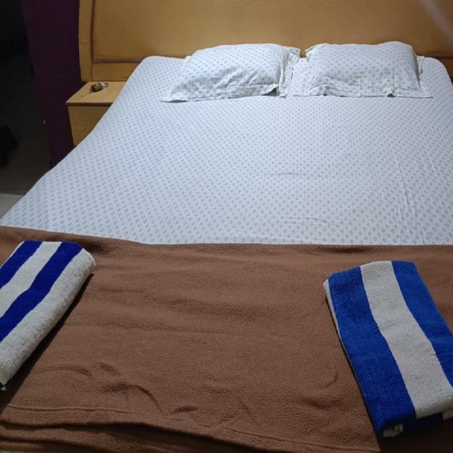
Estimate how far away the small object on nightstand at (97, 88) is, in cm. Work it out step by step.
Edges: (89, 89), (108, 85)
Physical span ≈ 8.6 cm
Span in pixels = √((108 - 89)² + (89 - 85)²) = 19 px
Focal length ≈ 640 px
Distance from the camera = focal length × physical span / span in pixels = 640 × 8.6 / 19 = 289.7 cm
